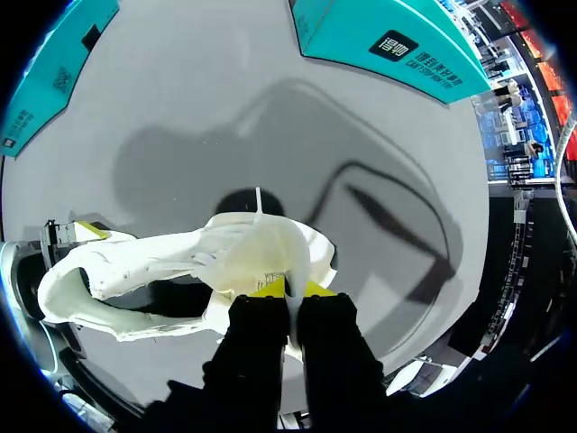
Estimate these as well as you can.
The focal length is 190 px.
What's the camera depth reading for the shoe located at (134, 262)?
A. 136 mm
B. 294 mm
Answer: A
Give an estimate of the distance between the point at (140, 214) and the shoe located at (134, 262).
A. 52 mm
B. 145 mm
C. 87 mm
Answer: A
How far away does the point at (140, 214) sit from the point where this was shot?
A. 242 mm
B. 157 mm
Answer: B
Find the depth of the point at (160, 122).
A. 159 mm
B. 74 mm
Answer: A
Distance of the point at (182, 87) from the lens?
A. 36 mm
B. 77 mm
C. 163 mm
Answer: C
